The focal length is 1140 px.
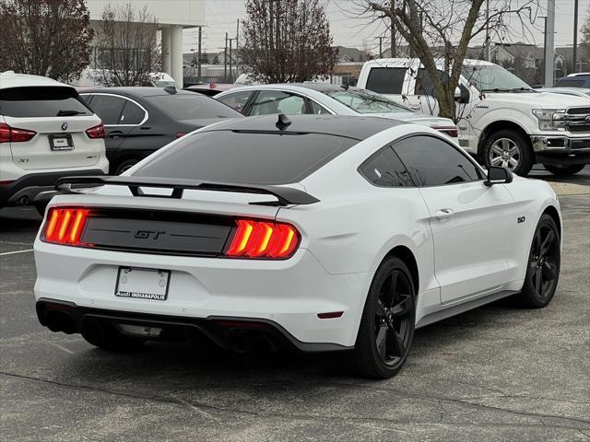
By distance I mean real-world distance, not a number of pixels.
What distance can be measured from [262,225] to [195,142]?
5.42 ft

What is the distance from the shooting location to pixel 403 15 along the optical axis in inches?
738

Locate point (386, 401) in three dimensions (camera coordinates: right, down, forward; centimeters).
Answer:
(46, 91, 578)

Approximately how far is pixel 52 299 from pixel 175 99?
8.68m

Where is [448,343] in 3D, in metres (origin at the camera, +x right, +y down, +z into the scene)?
(0.96, 0.77, 7.16)

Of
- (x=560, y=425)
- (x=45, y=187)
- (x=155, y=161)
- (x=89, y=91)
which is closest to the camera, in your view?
(x=560, y=425)

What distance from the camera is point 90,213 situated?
6.04 meters

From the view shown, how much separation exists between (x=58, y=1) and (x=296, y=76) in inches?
259

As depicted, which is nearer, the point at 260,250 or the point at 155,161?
the point at 260,250

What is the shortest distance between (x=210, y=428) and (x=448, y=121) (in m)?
11.4

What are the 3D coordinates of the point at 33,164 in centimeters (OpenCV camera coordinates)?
(-284, -62, 1239)

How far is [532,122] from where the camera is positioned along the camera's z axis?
18938 mm

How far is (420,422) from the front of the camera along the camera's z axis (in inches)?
213

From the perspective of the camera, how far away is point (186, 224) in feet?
19.0

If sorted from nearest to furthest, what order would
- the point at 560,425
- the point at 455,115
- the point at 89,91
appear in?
the point at 560,425, the point at 89,91, the point at 455,115

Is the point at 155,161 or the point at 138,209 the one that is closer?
the point at 138,209

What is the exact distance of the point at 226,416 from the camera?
5.49 meters

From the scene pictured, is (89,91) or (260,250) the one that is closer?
(260,250)

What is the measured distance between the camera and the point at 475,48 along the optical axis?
67.1 ft

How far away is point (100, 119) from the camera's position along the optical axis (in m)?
13.4

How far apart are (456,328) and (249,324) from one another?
8.18 ft

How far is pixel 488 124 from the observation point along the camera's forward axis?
63.6 feet

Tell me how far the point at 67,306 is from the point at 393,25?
14.4m
